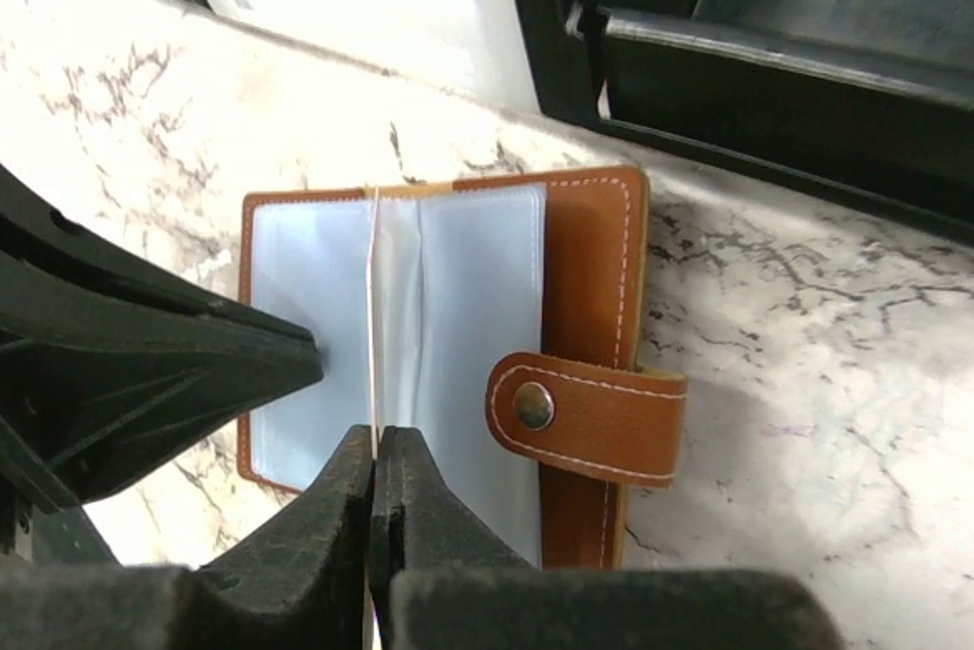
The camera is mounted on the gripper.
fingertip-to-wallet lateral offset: right by 21 mm
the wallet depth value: 162 mm
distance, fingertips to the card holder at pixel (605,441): 45 mm
